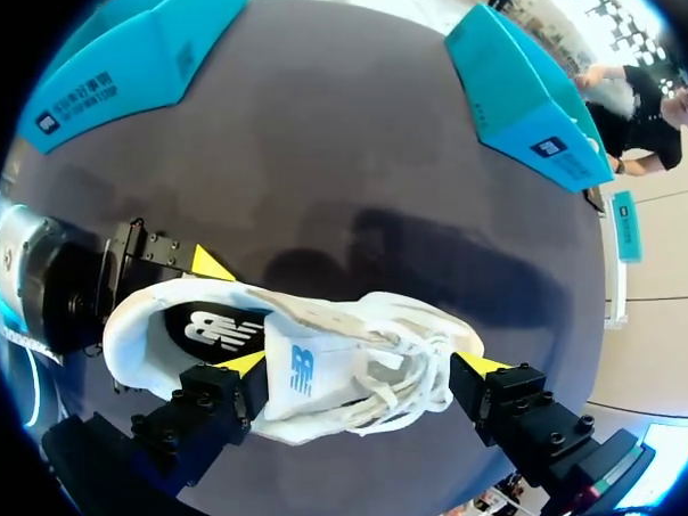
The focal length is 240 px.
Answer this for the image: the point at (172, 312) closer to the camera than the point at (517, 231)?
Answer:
Yes.
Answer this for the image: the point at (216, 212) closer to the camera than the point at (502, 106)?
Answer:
Yes.
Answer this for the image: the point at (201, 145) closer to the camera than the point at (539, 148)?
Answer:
Yes.
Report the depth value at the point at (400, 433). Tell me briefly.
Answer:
Close to 212 mm.
